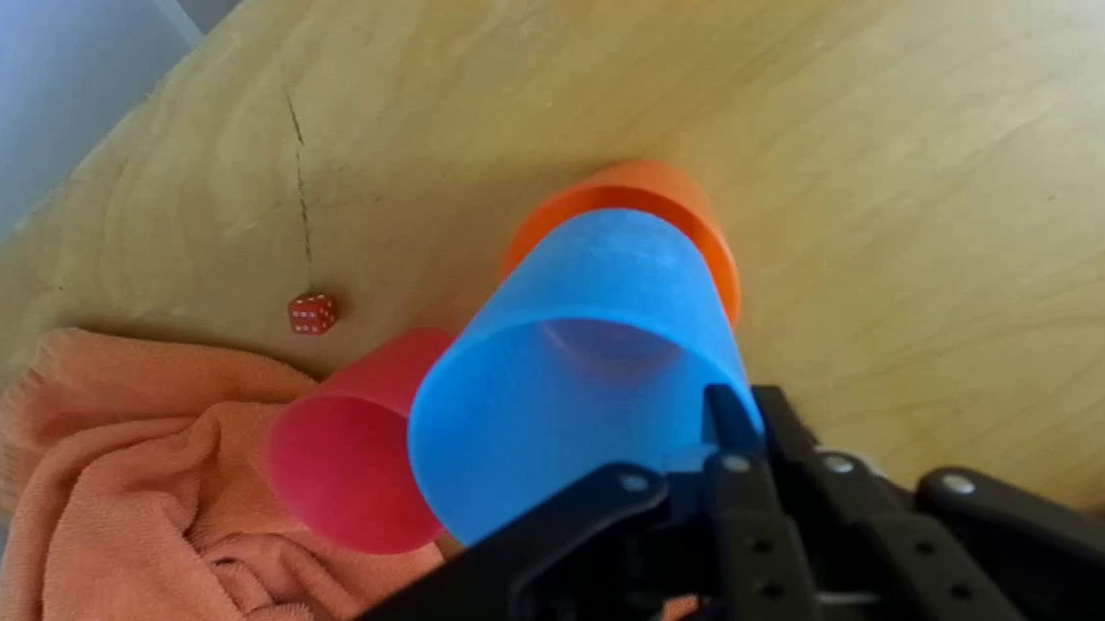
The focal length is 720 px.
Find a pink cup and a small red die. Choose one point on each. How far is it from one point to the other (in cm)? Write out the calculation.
Pink cup: pixel (340, 472), depth ~ 31.0 cm
Small red die: pixel (313, 312), depth ~ 33.1 cm
Gap across the image ~ 7.3 cm
Depth gap = 33.1 - 31.0 = 2.1 cm
Total distance = sqrt(gap across the image**2 + depth gap**2) = sqrt(7.3**2 + 2.1**2) = 7.6 cm
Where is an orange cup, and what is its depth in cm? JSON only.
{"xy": [642, 186], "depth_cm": 22.8}
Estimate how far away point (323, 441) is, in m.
0.304
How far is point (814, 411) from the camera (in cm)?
33.5
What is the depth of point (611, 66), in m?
0.279
